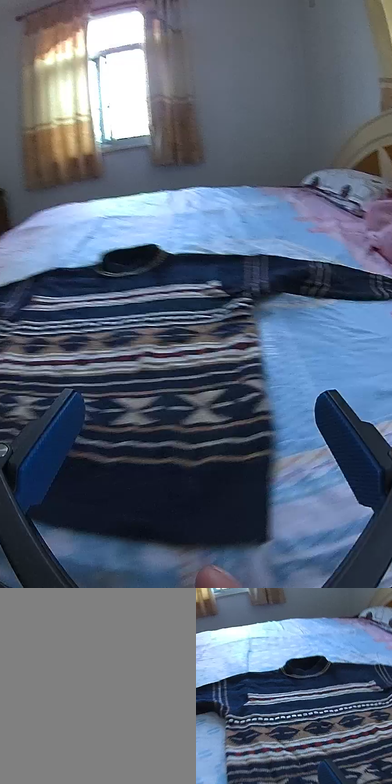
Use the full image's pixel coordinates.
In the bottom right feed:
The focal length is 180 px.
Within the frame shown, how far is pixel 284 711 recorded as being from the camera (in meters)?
0.39

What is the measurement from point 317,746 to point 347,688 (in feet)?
0.73

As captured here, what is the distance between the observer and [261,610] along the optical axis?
2026 mm

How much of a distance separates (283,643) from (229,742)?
2.021 feet

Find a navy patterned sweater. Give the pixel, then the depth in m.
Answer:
[320, 744], 0.311 m

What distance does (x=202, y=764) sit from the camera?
0.869 feet

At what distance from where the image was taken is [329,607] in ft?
7.07

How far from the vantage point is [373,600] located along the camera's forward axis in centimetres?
162.4

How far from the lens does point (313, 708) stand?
40.1 centimetres

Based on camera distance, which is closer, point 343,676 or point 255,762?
point 255,762

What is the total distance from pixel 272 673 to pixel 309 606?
1849 mm

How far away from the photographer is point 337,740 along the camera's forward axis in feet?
1.04

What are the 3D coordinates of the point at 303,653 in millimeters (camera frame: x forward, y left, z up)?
(721, -40, 128)

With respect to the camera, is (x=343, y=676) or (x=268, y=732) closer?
(x=268, y=732)

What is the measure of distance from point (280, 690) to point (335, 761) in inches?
9.87

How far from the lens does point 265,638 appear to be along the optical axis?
3.001 ft

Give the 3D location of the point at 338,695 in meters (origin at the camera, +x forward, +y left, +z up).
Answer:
(0.449, -0.115, -0.020)

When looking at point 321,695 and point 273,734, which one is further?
point 321,695
